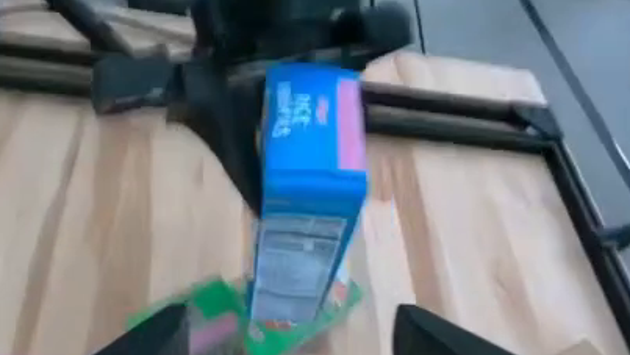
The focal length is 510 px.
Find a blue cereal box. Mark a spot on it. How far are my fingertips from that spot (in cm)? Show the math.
Where the fingertips would meet: at (292, 326), depth ≈ 10.9 cm
Blue cereal box: at (311, 122), depth ≈ 21.8 cm
Ahead = object depth − fingertip depth = 21.8 − 10.9 = 10.9 cm
Right of the fingertips ≈ 1.9 cm
Down from the fingertips ≈ -6.9 cm
Straight-line distance = √(ahead² + right² + down²) = √(10.9² + 1.9² + (-6.9)²) = 13.0 cm
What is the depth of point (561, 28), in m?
2.53
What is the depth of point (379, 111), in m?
0.64
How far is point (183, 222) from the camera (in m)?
0.51
